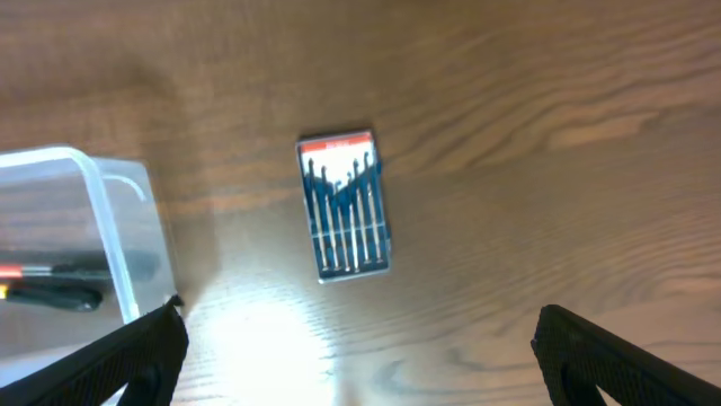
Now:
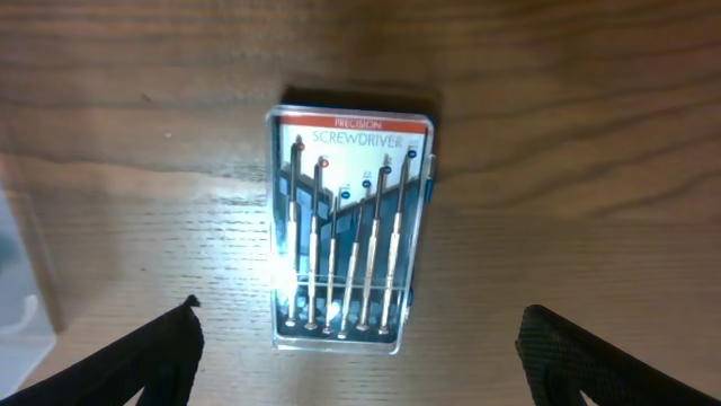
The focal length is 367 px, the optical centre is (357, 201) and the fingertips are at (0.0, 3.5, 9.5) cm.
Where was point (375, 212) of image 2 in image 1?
[356, 188]
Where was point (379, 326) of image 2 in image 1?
[376, 258]
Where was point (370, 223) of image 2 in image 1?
[355, 195]
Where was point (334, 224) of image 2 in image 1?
[337, 199]
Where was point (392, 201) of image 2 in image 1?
[363, 180]
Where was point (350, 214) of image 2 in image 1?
[344, 192]
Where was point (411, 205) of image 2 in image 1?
[373, 180]
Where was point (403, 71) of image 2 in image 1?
[352, 115]
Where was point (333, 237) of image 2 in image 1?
[338, 206]
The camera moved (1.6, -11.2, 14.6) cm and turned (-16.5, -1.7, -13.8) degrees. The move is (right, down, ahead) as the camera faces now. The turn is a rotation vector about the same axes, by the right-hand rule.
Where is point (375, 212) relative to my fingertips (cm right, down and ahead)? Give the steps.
Same point in image 1: (356, 188)
Lens distortion: small
Without the rotation = (356, 188) rotated by (16.5, 1.7, 13.8) degrees = (384, 81)
Disparity in y = 81 - 212 = -131 px
Pixels from centre = 81 - 201 = -120 px
Depth = (focal length * move down - pixels from centre * move ahead) / disparity = (367 * (-11.2) - (-120) * 14.6) / (-131) = (-4110.4 - (-1752)) / (-131) = -2358.4 / (-131) = 18.0 cm
Right of the camera = (x - centre x) * depth / focal length = (375 - 357) * 18.0 / 367 = 0.9 cm
Down from the camera = (y - centre y) * depth / focal length = (212 - 201) * 18.0 / 367 = 0.5 cm
From the fingertips = (right, down, depth) - fingertips = (0.9, 0.5, 18.0) - (0.0, 3.5, 9.5) = (0.9, -3.0, 8.5) cm
Would closing now pinch that exact spot? no
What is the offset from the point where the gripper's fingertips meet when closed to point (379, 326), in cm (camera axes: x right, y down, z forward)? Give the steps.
Same point in image 1: (376, 258)
Lens distortion: small
Without the rotation = (376, 258) rotated by (16.5, 1.7, 13.8) degrees = (385, 157)
Disparity in y = 157 - 326 = -169 px
Pixels from centre = 157 - 201 = -44 px
Depth = (focal length * move down - pixels from centre * move ahead) / disparity = (367 * (-11.2) - (-44) * 14.6) / (-169) = (-4110.4 - (-642.4)) / (-169) = -3468 / (-169) = 20.5 cm
Right of the camera = (x - centre x) * depth / focal length = (379 - 357) * 20.5 / 367 = 1.2 cm
Down from the camera = (y - centre y) * depth / focal length = (326 - 201) * 20.5 / 367 = 7.0 cm
From the fingertips = (right, down, depth) - fingertips = (1.2, 7.0, 20.5) - (0.0, 3.5, 9.5) = (1.2, 3.5, 11.0) cm
Would closing now pinch that exact spot? no
